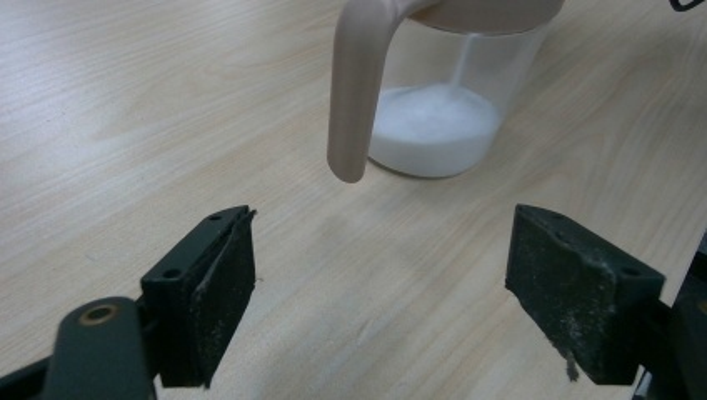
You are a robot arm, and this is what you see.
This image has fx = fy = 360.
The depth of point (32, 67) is 21.5 cm.
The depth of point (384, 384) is 12.1 cm.
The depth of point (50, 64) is 21.9 cm.
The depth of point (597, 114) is 22.1 cm.
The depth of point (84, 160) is 17.3 cm.
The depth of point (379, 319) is 13.5 cm.
